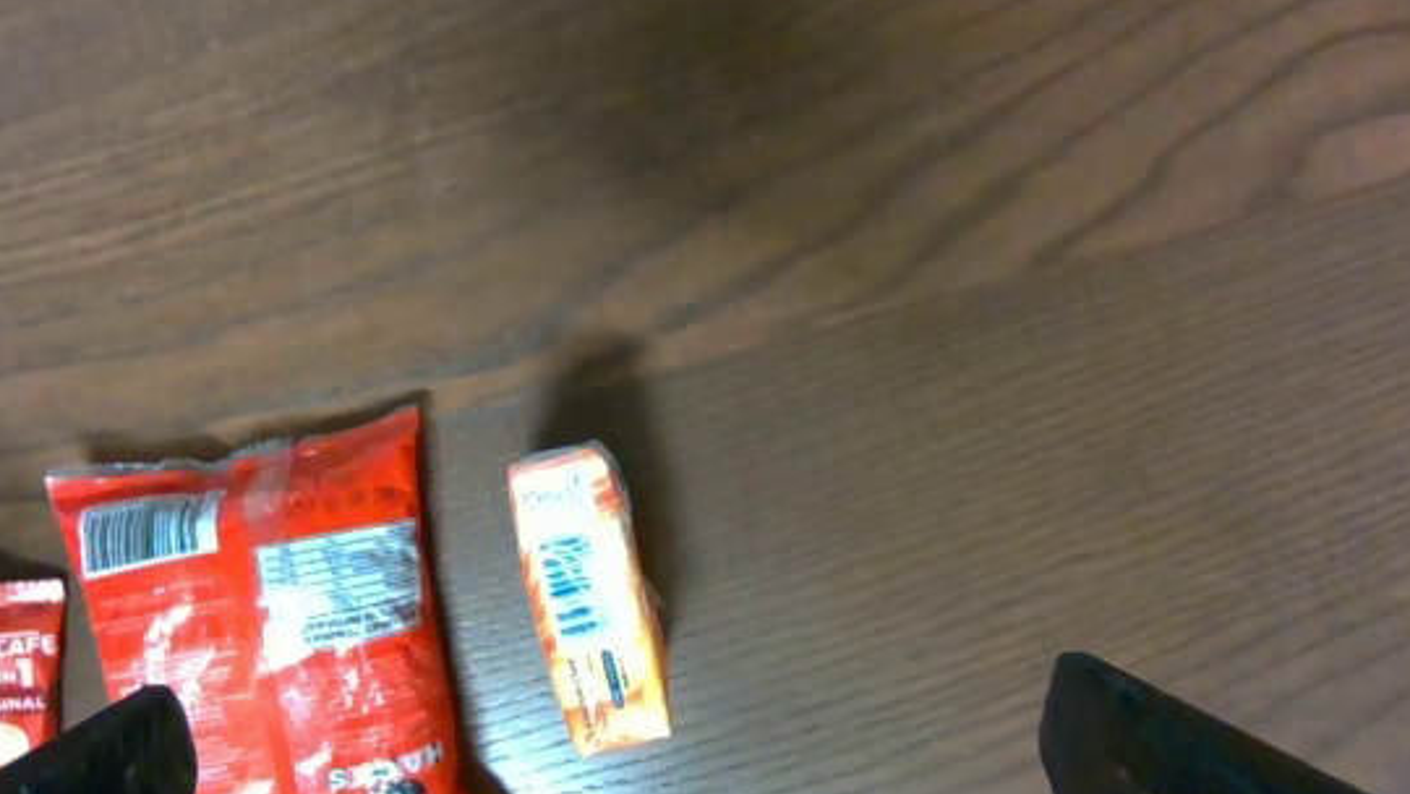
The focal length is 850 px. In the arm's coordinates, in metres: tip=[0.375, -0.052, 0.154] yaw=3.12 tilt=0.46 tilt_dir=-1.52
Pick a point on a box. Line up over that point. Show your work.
Box: pixel (591, 596)
Where the gripper would land: (613, 592)
Error right in the image ≈ -0.006 m
Error up in the image ≈ -0.001 m
Image right, in the arm's axes = (cos(yaw), sin(yaw)) = (cos(3.12), sin(3.12)) = (-1.000, 0.022)
Image up, in the arm's axes = (-sin(yaw), cos(yaw)) = (-0.022, -1.000)
Move = error right · image right + error up · image up = -0.006 · (-1.000, 0.022) + (-0.001) · (-0.022, -1.000) = (0.006, 0.001) m
Target = tip + move = (0.375, -0.052) + (0.006, 0.001) = (0.381, -0.051) m
Distance to move = √(0.006² + 0.001²) = 0.006 m
Already lined up (within 0.02 m)? 0.006 < 0.02, so yes
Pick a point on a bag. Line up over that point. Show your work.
Bag: pixel (291, 675)
Where the gripper would land: (613, 592)
Error right in the image ≈ -0.089 m
Error up in the image ≈ -0.028 m
Image right, in the arm's axes = (cos(yaw), sin(yaw)) = (cos(3.12), sin(3.12)) = (-1.000, 0.022)
Image up, in the arm's axes = (-sin(yaw), cos(yaw)) = (-0.022, -1.000)
Move = error right · image right + error up · image up = -0.089 · (-1.000, 0.022) + (-0.028) · (-0.022, -1.000) = (0.090, 0.026) m
Target = tip + move = (0.375, -0.052) + (0.090, 0.026) = (0.465, -0.026) m
Distance to move = √(0.090² + 0.026²) = 0.094 m
Already lined up (within 0.02 m)? 0.094 ≥ 0.02, so no
